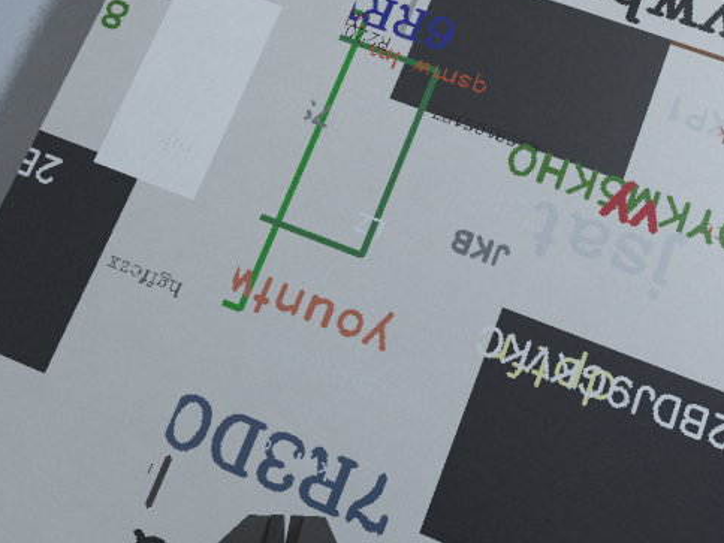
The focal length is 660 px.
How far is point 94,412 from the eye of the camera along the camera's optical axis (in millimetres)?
120

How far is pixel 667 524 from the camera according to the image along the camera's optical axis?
114 millimetres

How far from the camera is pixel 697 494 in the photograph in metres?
0.115

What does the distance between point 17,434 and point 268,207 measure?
63mm

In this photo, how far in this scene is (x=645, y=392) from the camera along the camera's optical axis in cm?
11.9

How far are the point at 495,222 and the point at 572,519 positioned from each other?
0.055m

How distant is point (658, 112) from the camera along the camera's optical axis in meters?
0.130

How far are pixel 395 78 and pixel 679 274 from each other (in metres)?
0.066

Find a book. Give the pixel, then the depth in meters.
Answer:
(395, 304), 0.124 meters

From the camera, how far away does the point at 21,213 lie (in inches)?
5.08

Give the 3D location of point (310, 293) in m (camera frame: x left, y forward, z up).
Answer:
(0.010, 0.124, -0.004)

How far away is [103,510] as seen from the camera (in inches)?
4.60

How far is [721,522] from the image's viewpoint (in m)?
0.114

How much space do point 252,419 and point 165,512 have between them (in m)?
0.022

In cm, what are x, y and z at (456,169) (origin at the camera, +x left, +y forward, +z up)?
(-1.8, 12.9, 2.0)
